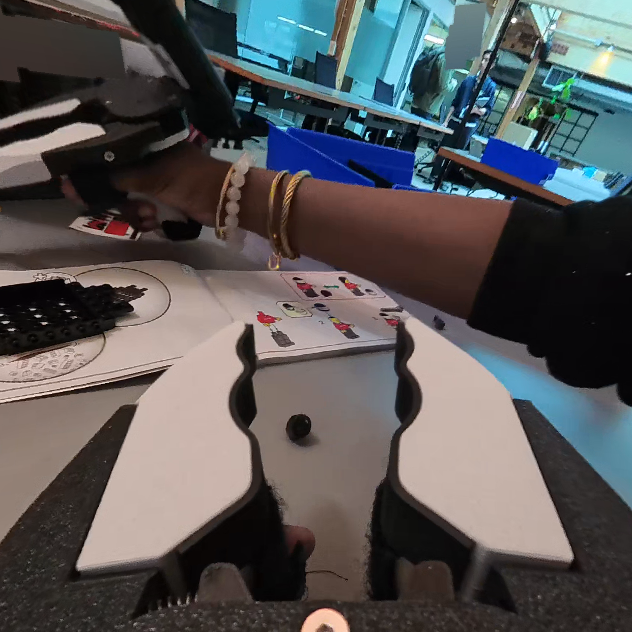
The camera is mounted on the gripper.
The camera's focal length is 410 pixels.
Could you estimate how far the spot at pixel (103, 513) is from the camera (centimeters)?
The depth is 6.8 cm.

Depth estimate for the spot at pixel (108, 545), please. Answer in centimeters.
About 6.2 cm.

Does the spot at pixel (346, 362) appear closer to the camera than the spot at pixel (169, 506) in this picture?
no

Give me the direct distance from the spot at pixel (346, 362) to the spot at pixel (98, 404). Answer in centimeters.
I'd say 16.6 cm.

In the actual world, the spot at pixel (169, 506) is how far from the spot at pixel (345, 296) (centimeters)?
34.0 cm

How much extra depth does the spot at pixel (345, 296) have over the spot at pixel (98, 404) (centimeters)?
Something like 19.3 cm.

Need depth of the spot at pixel (544, 404) from the camera. Answer in centimeters.
Around 34.0 cm.

